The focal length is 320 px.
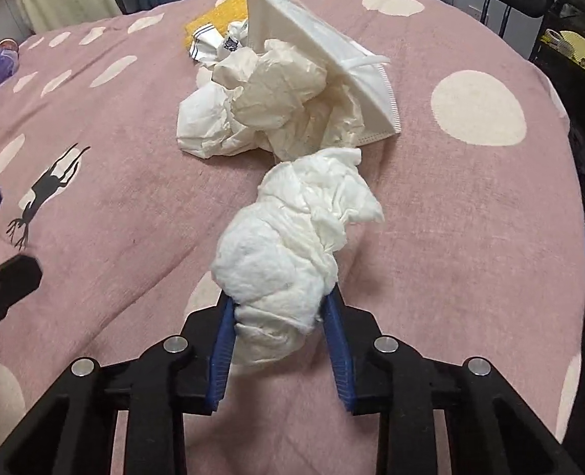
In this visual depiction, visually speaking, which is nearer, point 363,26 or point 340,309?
point 340,309

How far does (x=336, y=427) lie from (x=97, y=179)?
217 millimetres

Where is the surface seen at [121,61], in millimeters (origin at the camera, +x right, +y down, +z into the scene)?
(-218, -220, 311)

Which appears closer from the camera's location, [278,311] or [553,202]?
[278,311]

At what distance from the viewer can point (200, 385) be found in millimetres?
69

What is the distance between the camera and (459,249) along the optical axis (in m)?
0.13

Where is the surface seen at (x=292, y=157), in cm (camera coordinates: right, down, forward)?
(0.0, -4.2, 16.2)

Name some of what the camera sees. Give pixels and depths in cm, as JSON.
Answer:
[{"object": "pink spotted counter", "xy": [459, 236], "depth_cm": 13.7}]

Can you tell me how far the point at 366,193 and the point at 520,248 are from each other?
8.7cm

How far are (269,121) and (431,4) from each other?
0.886 ft

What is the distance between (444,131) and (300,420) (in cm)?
16.9

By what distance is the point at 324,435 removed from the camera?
0.341ft

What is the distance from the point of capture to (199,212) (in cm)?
19.4

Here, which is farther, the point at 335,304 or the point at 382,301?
the point at 382,301

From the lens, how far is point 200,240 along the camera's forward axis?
0.18 m

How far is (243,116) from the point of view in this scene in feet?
0.48

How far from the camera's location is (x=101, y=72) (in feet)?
1.03

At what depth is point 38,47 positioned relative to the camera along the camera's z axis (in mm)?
535
